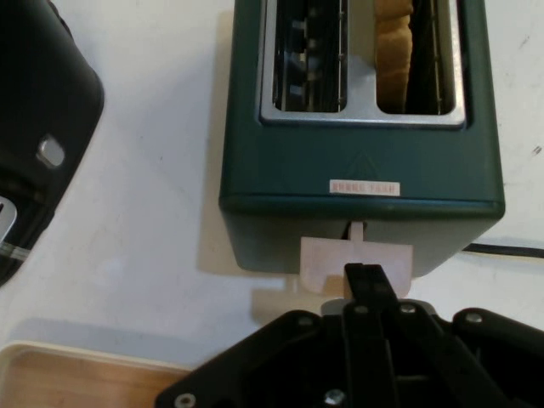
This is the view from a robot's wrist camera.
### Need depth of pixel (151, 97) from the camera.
Estimated at 41.8 cm.

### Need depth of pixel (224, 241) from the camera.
Estimated at 37.9 cm.

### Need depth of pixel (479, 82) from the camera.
Estimated at 23.7 cm.

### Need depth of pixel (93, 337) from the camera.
Estimated at 36.0 cm.

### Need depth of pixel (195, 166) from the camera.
Estimated at 39.8 cm.

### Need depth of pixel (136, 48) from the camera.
Estimated at 43.2 cm.

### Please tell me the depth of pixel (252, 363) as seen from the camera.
That's 11.7 cm.

